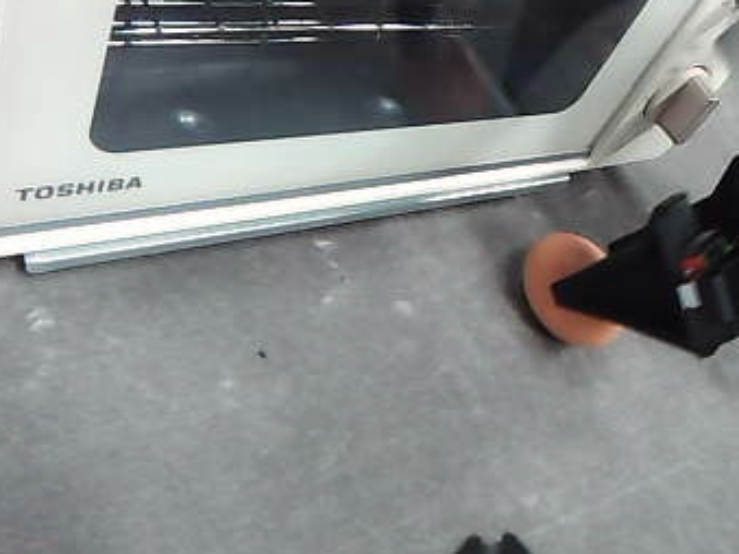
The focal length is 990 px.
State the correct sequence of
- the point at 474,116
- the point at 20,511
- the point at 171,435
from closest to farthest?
the point at 20,511 → the point at 171,435 → the point at 474,116

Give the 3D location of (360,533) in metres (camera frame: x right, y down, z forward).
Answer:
(-0.003, 0.094, 0.363)

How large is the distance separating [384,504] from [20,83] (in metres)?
0.190

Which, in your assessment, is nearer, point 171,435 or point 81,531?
point 81,531

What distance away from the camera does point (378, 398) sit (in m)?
0.403

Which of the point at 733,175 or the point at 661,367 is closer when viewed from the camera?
the point at 733,175

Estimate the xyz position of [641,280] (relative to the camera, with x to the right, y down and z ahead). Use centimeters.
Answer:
(11.4, 0.1, 40.6)

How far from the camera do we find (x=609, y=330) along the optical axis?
44.2cm

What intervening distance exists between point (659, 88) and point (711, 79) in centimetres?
2.9

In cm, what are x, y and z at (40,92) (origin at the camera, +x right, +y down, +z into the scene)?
(-9.3, -5.2, 30.0)

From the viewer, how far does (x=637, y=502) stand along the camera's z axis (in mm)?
417

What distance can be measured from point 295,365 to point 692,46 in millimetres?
233

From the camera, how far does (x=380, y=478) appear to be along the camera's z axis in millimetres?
380

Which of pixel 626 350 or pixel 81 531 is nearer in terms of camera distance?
pixel 81 531

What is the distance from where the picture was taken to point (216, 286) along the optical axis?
40.9 cm

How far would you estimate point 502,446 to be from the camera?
16.14 inches

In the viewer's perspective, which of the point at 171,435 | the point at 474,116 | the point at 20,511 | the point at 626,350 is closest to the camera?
the point at 20,511

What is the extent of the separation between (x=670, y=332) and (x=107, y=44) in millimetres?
241

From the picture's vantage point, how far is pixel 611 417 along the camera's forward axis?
0.443 m

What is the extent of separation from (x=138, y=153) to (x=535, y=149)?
0.199 m

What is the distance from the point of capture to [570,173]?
0.541 meters

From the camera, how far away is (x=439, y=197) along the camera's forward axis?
0.459m

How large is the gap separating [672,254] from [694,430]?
0.107 meters
